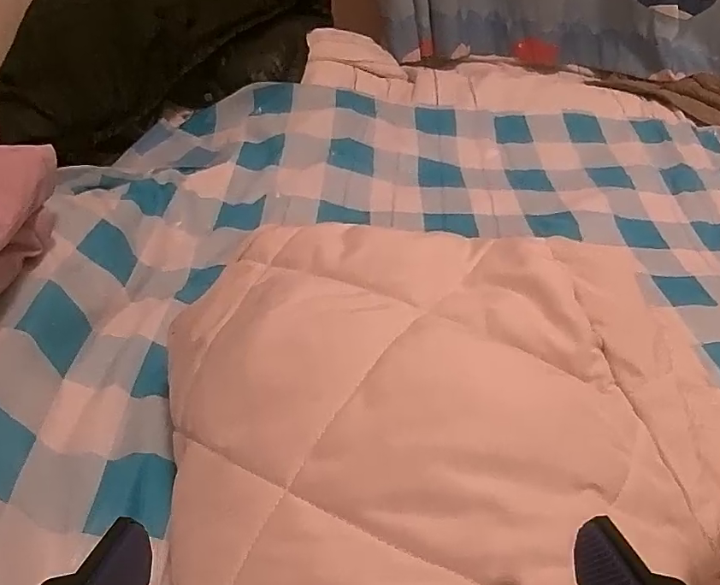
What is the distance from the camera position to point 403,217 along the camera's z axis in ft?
1.863

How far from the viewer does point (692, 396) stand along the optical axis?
0.238 meters

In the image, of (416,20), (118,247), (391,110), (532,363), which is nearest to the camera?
(532,363)

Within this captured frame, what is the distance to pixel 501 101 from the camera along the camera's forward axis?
73.7cm

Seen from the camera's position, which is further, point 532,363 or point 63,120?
point 63,120

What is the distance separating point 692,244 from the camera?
0.523 metres

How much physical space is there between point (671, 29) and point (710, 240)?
1.942 ft

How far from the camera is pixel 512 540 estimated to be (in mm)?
136

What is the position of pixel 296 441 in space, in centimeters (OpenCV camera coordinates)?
(-2.1, 5.0, 17.0)

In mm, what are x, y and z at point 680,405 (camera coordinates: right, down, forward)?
(139, 44, 193)

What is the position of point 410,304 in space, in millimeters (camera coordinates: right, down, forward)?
(21, 5, 216)

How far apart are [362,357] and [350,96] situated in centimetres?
58.3

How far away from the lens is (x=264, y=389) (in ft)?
0.625

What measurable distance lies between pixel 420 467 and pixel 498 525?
30 millimetres

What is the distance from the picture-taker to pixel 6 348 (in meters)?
0.290

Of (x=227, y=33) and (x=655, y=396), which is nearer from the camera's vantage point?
(x=655, y=396)

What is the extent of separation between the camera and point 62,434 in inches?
11.39

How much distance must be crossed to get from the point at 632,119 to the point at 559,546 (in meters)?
0.762

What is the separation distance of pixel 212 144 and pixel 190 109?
0.407ft

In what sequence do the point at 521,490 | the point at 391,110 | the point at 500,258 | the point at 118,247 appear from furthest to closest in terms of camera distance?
1. the point at 391,110
2. the point at 118,247
3. the point at 500,258
4. the point at 521,490

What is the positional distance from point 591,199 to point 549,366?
1.549 feet

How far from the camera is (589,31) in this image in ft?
3.091

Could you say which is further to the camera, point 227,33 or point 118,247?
point 227,33
